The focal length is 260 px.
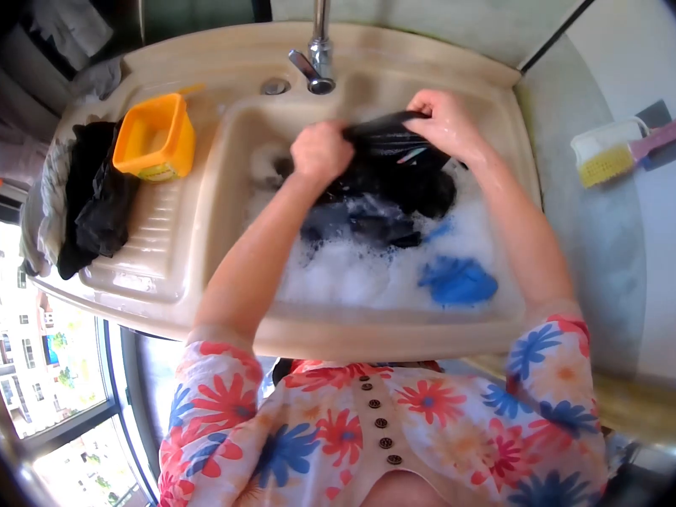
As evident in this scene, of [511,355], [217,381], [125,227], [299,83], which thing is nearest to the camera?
[217,381]

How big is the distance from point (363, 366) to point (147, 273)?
0.380 metres

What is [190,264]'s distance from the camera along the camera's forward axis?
14.20 inches

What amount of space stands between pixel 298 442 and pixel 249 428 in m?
0.040

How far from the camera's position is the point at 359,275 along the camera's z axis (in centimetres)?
47.2

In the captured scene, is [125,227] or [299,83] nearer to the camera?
[125,227]

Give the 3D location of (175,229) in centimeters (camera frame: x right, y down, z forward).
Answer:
(-27.0, -3.8, 37.1)

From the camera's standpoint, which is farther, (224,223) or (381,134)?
(224,223)

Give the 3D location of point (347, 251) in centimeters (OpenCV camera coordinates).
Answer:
(1.8, -0.4, 49.1)

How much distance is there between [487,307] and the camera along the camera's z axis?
1.469 ft

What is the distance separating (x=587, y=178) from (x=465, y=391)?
0.303m

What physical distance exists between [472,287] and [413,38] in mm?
511

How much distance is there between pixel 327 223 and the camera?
49.8cm

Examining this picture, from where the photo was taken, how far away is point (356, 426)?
0.611 ft

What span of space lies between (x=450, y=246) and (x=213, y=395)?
0.470 m

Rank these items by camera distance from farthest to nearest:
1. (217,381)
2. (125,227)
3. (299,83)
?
(299,83)
(125,227)
(217,381)

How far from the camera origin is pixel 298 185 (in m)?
0.289

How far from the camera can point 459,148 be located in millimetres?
242

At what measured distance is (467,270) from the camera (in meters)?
0.463

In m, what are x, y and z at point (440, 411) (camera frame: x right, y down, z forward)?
(0.094, 0.149, 0.198)

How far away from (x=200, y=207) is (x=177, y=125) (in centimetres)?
13.5

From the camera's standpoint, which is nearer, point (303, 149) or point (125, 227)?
point (303, 149)

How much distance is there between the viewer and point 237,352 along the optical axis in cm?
22.4
